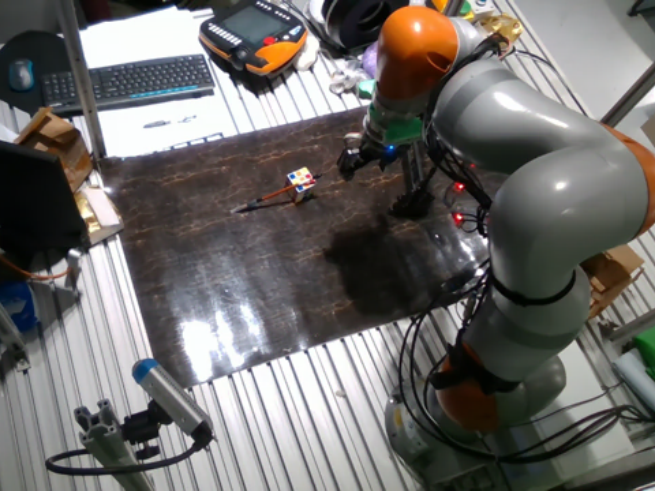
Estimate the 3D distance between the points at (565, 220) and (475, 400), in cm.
35.2
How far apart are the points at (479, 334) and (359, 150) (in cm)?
47.5
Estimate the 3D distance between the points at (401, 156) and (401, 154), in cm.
0.6
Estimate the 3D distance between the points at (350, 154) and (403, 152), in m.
0.130
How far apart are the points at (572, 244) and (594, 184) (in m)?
0.071
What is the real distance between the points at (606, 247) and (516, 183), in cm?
12.8
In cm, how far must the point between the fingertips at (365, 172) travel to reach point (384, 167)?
4.3
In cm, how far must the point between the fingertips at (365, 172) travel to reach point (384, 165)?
4.4
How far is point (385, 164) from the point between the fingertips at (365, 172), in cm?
4.7
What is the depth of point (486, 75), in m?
0.850
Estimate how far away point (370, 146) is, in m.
1.205
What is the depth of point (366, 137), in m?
1.203
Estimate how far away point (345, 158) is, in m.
1.240
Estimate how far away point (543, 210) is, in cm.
69.4
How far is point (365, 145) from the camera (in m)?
1.217
